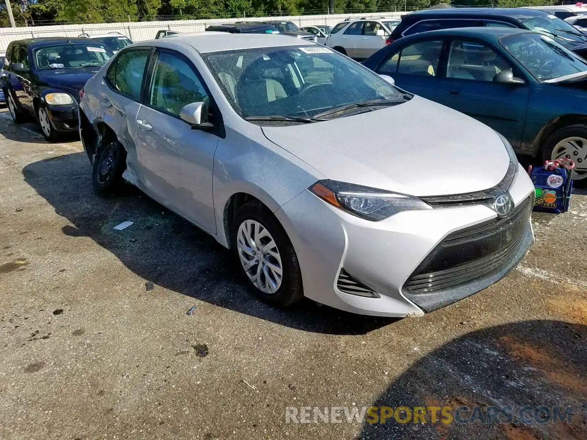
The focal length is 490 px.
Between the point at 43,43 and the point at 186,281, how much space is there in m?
7.68

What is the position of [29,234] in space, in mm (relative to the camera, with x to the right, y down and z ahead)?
(-2559, 137, 4742)

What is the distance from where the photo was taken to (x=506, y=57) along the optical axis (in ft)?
17.7

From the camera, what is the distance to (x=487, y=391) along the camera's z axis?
8.35 ft

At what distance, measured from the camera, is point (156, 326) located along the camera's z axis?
127 inches

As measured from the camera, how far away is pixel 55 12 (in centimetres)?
4366

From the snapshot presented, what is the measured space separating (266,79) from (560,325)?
103 inches

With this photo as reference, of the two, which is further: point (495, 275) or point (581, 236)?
point (581, 236)

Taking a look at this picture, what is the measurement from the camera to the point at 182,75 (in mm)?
3908

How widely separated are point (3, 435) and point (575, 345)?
3.13 m

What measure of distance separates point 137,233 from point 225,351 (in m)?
2.12

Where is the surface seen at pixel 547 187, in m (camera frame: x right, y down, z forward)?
(2.37, -0.31, 4.57)

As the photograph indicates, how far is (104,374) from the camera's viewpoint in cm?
282

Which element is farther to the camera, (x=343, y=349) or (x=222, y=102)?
(x=222, y=102)

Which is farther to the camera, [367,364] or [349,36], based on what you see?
[349,36]

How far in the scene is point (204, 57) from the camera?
3.76 metres

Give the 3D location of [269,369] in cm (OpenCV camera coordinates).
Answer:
(-13, 85, 278)

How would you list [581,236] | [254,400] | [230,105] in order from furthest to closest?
1. [581,236]
2. [230,105]
3. [254,400]

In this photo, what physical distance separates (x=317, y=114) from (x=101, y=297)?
207 cm

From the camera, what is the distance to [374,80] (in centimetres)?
424

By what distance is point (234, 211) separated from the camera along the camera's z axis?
135 inches

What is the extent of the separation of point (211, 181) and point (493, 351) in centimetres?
212

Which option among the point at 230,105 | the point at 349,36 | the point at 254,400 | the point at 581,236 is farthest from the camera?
the point at 349,36
